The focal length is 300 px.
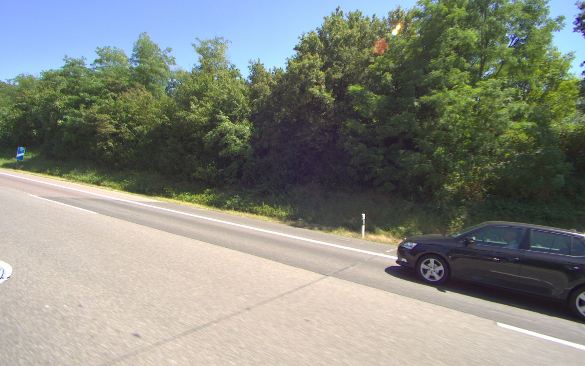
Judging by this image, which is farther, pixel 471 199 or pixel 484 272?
pixel 471 199

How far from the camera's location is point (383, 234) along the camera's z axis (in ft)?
46.9

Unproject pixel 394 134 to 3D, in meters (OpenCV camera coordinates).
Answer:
(5.46, -2.95, 16.36)

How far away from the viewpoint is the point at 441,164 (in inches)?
617

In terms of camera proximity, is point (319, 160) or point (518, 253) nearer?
point (518, 253)

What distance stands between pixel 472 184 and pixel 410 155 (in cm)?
363

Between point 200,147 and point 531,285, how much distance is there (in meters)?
23.3

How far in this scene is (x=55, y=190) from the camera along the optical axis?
1766 cm

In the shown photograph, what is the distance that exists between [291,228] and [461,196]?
30.7ft

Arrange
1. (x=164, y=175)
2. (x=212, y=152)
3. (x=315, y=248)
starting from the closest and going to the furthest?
1. (x=315, y=248)
2. (x=212, y=152)
3. (x=164, y=175)

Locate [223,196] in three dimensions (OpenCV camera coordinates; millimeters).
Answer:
(-4638, 340, 19809)

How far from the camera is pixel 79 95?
119ft

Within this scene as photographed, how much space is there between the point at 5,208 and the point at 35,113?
157ft

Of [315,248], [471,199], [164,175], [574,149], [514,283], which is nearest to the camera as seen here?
[514,283]

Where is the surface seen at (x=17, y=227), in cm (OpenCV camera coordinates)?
(-630, 79, 685)

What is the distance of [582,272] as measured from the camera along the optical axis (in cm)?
505

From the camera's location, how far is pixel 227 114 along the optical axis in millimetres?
23866

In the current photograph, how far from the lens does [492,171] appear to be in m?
14.5

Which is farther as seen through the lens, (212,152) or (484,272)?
(212,152)

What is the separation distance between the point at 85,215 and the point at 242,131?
14.2 metres

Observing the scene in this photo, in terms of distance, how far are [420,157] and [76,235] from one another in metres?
14.9

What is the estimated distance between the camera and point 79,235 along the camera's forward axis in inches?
266

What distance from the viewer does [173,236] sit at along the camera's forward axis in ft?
26.2
